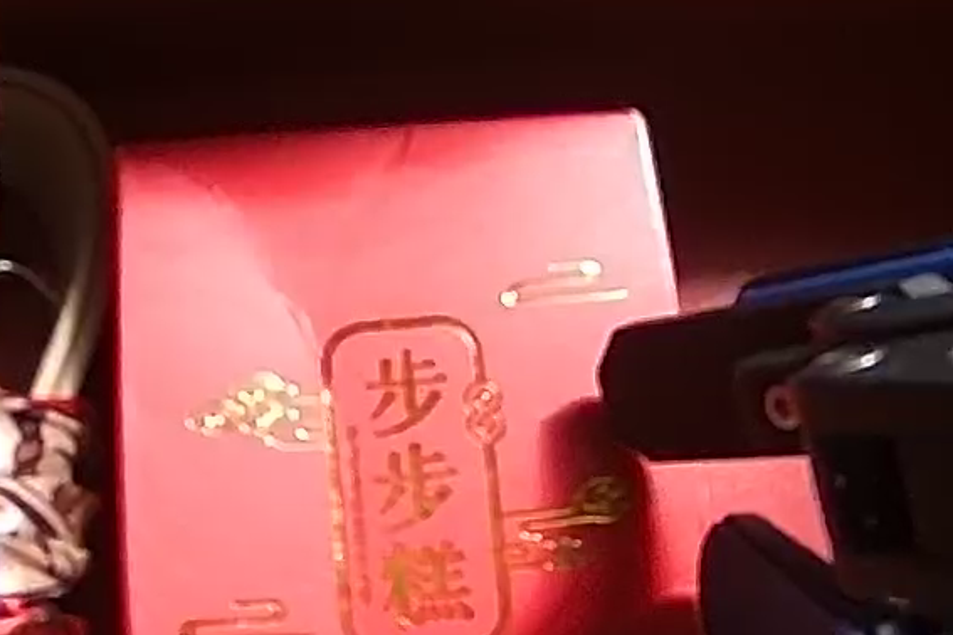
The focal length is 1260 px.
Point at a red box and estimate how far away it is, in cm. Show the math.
Location: (412, 603)
Edges: (121, 514), (646, 483)
Size in pixels = sqrt((646 - 121)^2 + (514 - 483)^2) = 526 px
Real size: about 7.1 cm
Depth = focal length * real size / size in pixels = 1260 * 7.1 / 526 = 17.0 cm
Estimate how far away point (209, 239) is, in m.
0.176
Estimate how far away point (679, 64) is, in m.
0.238
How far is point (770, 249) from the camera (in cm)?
23.0
